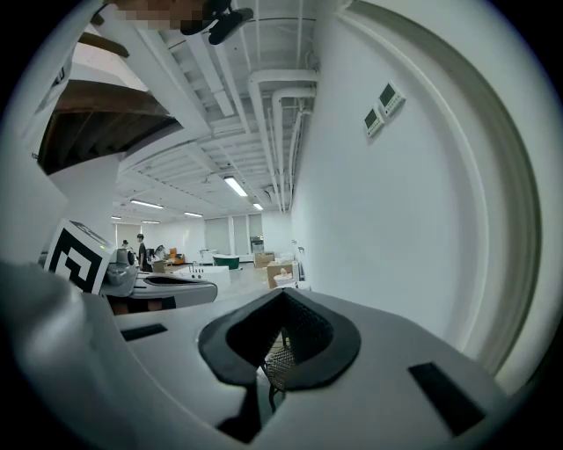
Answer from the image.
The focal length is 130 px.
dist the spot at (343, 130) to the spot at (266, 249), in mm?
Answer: Best guess: 4700 mm.
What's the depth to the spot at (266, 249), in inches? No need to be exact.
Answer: 194 in, roughly.
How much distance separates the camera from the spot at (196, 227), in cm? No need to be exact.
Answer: Its depth is about 450 cm.
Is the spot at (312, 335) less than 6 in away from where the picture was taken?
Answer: yes
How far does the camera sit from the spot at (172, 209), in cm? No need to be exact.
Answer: Close to 379 cm.
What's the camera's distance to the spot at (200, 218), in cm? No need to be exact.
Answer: 451 cm or so.
